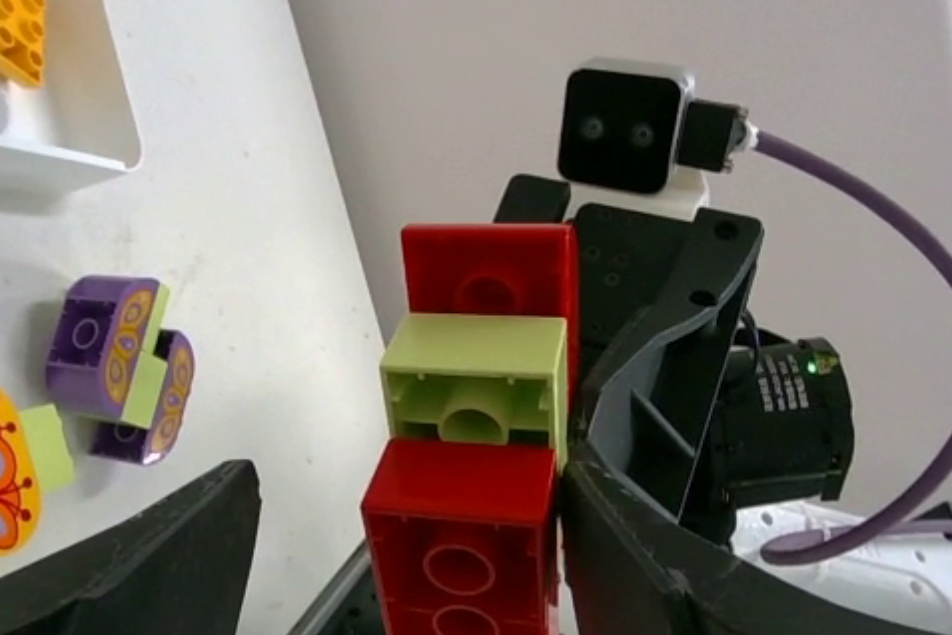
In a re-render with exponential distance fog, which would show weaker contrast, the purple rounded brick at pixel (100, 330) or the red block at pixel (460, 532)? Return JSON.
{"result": "the purple rounded brick"}
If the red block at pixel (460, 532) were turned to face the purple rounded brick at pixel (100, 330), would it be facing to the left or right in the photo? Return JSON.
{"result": "left"}
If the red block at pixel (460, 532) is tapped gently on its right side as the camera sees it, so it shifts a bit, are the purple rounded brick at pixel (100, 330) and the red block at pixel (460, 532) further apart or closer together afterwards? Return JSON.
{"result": "closer together"}
